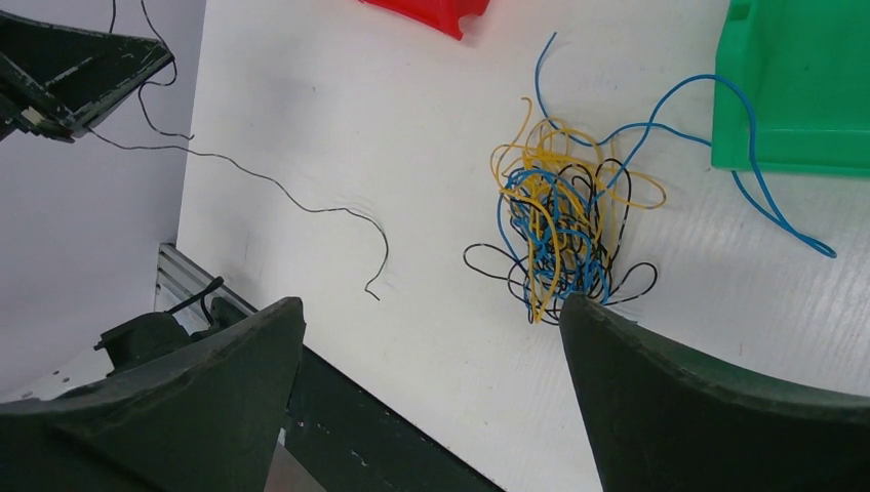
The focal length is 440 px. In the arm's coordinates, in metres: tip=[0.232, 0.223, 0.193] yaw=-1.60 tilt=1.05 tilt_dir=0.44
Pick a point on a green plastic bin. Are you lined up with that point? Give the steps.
Green plastic bin: at (792, 55)
Spot straight below the gripper: (598, 279)
Offset right in the image ≈ 0.099 m
Offset up in the image ≈ 0.119 m
Image right, in the arm's axes = (cos(yaw), sin(yaw)) = (cos(-1.60), sin(-1.60)) = (-0.029, -1.000)
Image up, in the arm's axes = (-sin(yaw), cos(yaw)) = (1.000, -0.029)
Move = offset right × image right + offset up × image up = 0.099 × (-0.029, -1.000) + 0.119 × (1.000, -0.029) = (0.116, -0.102) m
Goal = tip + move = (0.232, 0.223) + (0.116, -0.102) = (0.348, 0.121) m
Distance to move = √(0.116² + (-0.102)²) = 0.154 m
Lined up (within 0.02 m)? 0.154 ≥ 0.02, so no
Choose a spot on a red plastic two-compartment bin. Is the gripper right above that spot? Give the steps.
Red plastic two-compartment bin: at (445, 23)
Spot straight below the gripper: (598, 279)
Offset right in the image ≈ -0.098 m
Offset up in the image ≈ 0.185 m
Image right, in the arm's axes = (cos(yaw), sin(yaw)) = (cos(-1.60), sin(-1.60)) = (-0.029, -1.000)
Image up, in the arm's axes = (-sin(yaw), cos(yaw)) = (1.000, -0.029)
Move = offset right × image right + offset up × image up = -0.098 × (-0.029, -1.000) + 0.185 × (1.000, -0.029) = (0.188, 0.093) m
Goal = tip + move = (0.232, 0.223) + (0.188, 0.093) = (0.420, 0.316) m
Distance to move = √(0.188² + 0.093²) = 0.210 m
Lined up (within 0.02 m)? 0.210 ≥ 0.02, so no
